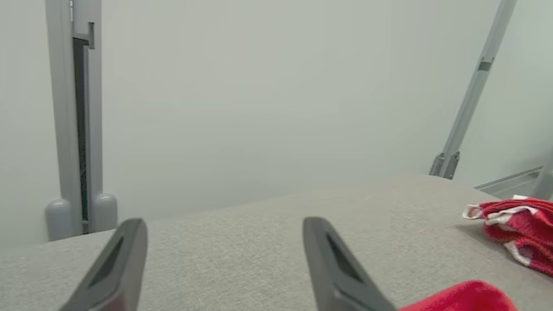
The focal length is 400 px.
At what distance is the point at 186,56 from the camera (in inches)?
25.25

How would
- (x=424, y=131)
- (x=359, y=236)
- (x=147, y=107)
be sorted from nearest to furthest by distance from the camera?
1. (x=359, y=236)
2. (x=147, y=107)
3. (x=424, y=131)

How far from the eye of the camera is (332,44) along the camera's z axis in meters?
0.813

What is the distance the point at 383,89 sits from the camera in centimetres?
95.5

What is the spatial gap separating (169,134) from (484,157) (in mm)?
1090

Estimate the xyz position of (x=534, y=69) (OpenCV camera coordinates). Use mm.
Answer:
(775, -257, 1297)

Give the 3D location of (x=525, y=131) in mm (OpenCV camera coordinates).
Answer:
(843, -78, 1440)

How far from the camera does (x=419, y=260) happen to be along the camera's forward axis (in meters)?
0.361

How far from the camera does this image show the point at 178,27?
61.7 centimetres

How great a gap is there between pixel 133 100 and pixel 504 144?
1255 mm

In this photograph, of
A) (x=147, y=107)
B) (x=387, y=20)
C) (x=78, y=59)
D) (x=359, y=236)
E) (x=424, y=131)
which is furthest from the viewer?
(x=424, y=131)

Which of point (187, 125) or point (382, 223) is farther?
point (187, 125)

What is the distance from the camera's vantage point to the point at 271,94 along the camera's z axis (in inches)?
30.30

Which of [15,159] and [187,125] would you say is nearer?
[15,159]

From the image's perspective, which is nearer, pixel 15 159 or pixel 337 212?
pixel 337 212

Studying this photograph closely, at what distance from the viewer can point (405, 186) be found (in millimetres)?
568

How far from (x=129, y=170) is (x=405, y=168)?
77.6cm

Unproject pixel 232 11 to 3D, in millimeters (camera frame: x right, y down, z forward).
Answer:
(-73, -230, 661)

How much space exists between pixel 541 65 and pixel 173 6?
119.0 centimetres

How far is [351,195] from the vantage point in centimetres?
51.0

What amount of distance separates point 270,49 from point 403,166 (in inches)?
22.89

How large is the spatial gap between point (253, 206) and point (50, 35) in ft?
1.184

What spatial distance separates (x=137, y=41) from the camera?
58.6 centimetres
